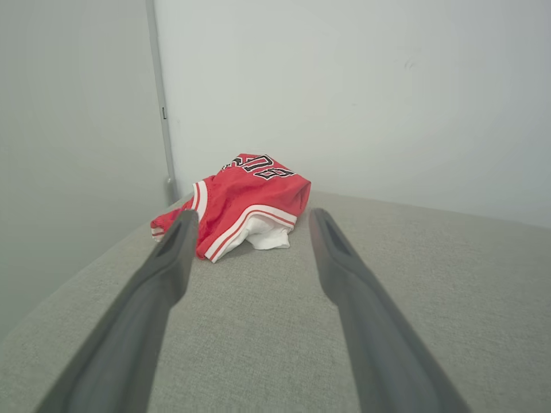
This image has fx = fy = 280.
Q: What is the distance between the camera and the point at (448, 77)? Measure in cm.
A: about 60.0 cm
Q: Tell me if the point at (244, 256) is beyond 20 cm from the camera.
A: yes
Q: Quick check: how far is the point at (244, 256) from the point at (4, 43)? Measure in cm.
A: about 55.0 cm
